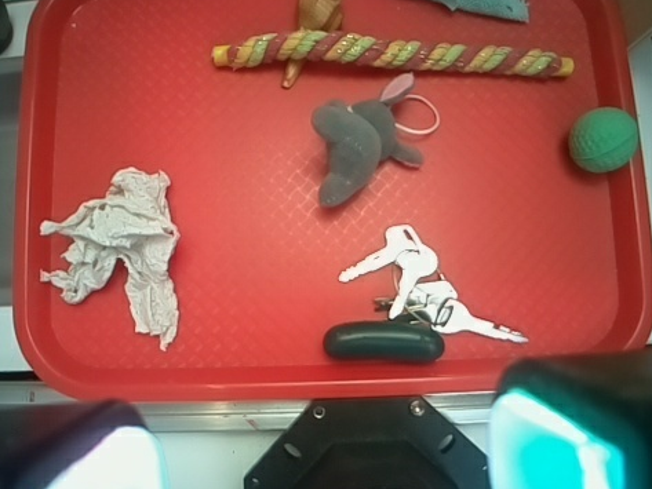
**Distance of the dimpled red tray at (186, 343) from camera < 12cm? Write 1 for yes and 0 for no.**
0

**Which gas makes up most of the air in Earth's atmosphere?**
Nitrogen

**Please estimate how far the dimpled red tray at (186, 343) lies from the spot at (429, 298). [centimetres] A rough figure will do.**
Somewhere around 16cm.

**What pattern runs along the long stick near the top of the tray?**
Spiral stripes

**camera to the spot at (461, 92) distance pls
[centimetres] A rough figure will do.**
That's 32cm.

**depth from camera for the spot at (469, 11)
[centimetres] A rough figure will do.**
32cm from the camera.

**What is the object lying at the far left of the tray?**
It is a crumpled piece of whitish paper or tissue.

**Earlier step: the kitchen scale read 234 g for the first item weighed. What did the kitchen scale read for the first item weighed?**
The scale read 234 g.

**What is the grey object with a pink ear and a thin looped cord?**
It is a small soft toy that looks like a mouse.

